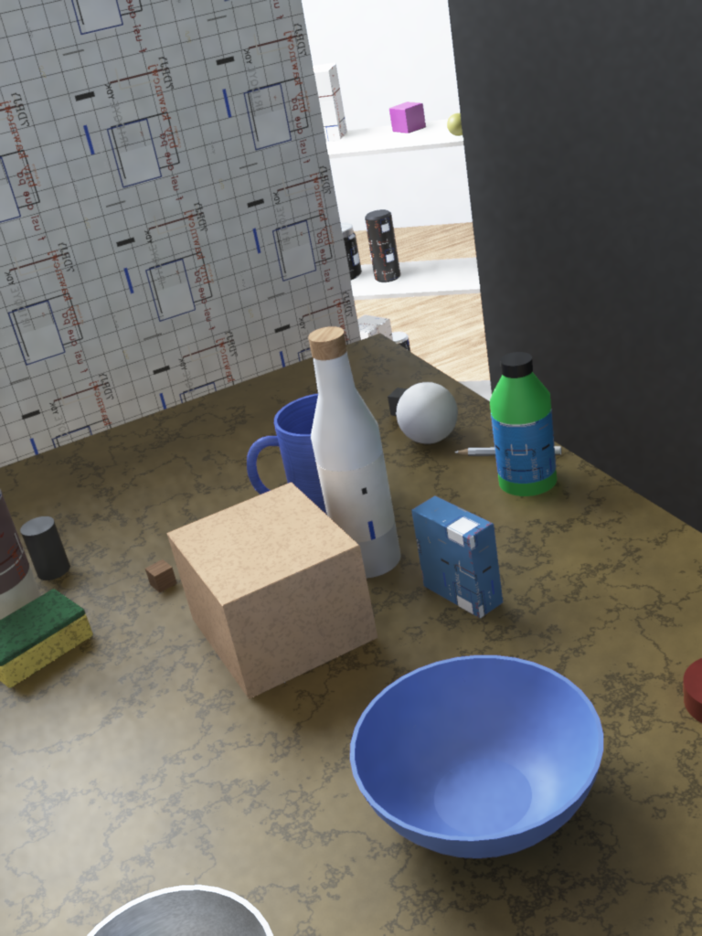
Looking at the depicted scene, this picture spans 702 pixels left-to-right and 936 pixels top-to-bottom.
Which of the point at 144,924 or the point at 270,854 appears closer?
the point at 144,924

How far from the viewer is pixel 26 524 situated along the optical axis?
1067 mm

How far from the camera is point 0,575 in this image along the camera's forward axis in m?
0.985

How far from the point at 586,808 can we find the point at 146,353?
3.019ft

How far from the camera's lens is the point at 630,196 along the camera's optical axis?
1.154 metres

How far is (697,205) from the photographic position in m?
1.064

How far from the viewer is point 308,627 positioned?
34.28 inches

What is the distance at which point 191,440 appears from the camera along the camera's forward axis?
4.223ft

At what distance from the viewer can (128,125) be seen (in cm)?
131.5

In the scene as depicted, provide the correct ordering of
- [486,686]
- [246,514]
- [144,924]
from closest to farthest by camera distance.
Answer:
[144,924] → [486,686] → [246,514]

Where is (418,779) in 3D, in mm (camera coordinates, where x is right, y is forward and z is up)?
(47, 758, -219)

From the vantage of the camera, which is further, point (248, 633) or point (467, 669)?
point (248, 633)

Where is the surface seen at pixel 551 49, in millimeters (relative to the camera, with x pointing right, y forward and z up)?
(221, 1186, 460)

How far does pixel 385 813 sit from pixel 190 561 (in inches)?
11.61

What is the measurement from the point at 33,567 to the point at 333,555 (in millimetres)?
395

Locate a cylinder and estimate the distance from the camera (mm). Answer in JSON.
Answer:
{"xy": [45, 547], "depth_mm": 1055}

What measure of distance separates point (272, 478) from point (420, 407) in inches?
7.03

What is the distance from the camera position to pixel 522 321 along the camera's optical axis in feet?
4.770
